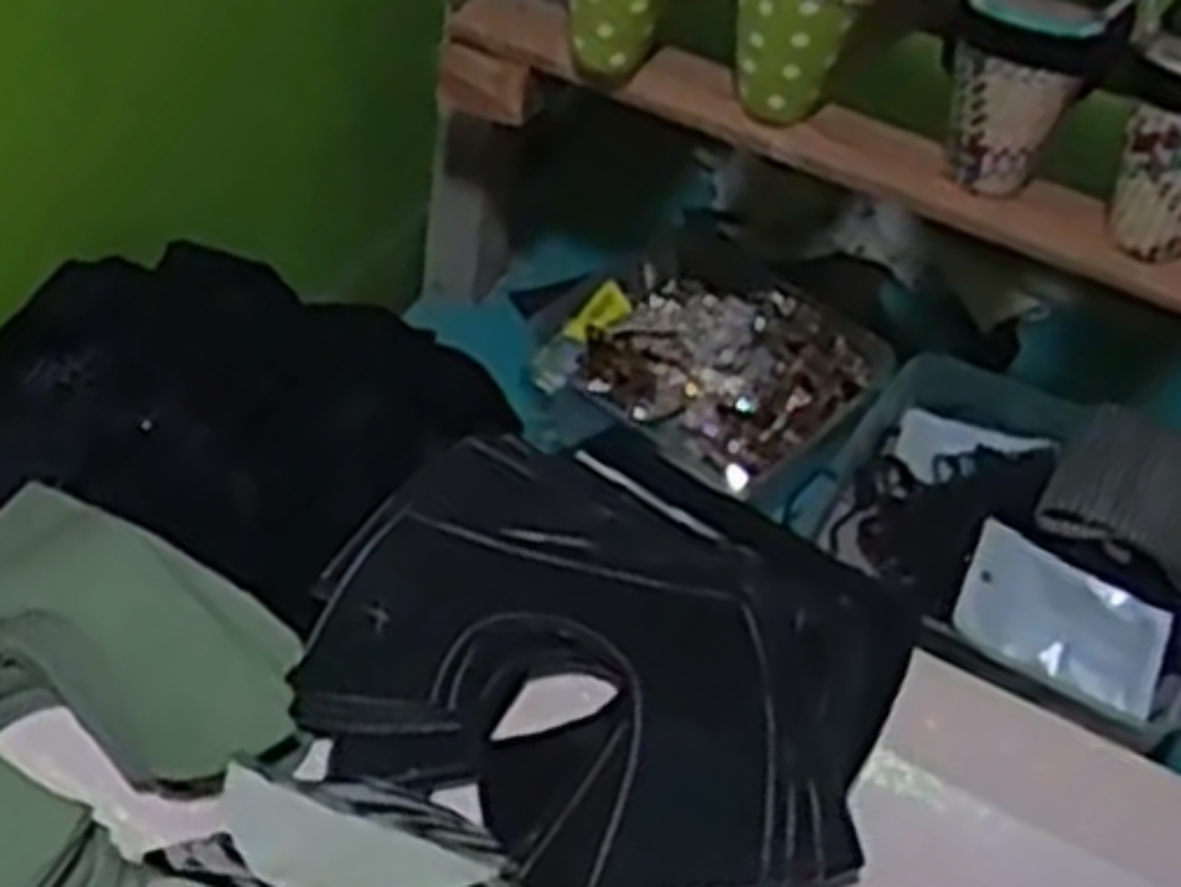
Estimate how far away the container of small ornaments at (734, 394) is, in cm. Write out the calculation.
Endpoints: (589, 292), (832, 430)
Physical size: about 15.4 cm
Size in pixels = sqrt((832 - 589)^2 + (430 - 292)^2) = 279 px
Focal length: about 1700 px
Distance = focal length * physical size / size in pixels = 1700 * 15.4 / 279 = 93.8 cm
